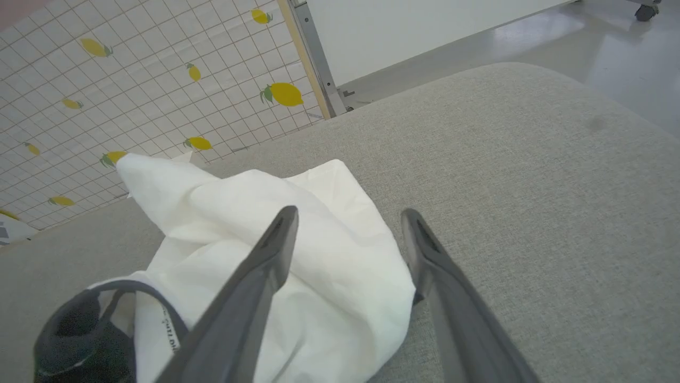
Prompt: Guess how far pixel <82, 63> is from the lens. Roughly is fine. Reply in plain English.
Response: Pixel <82, 63> lies at roughly 25 in from the camera.

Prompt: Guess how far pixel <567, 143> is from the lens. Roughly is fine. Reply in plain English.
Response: Pixel <567, 143> lies at roughly 9 in from the camera.

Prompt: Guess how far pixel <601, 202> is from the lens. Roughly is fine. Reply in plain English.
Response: Pixel <601, 202> lies at roughly 8 in from the camera.

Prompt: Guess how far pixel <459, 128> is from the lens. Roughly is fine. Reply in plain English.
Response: Pixel <459, 128> lies at roughly 11 in from the camera.

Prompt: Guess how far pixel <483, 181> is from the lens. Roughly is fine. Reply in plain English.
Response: Pixel <483, 181> lies at roughly 9 in from the camera.

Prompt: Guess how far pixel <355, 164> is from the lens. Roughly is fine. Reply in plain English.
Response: Pixel <355, 164> lies at roughly 11 in from the camera.

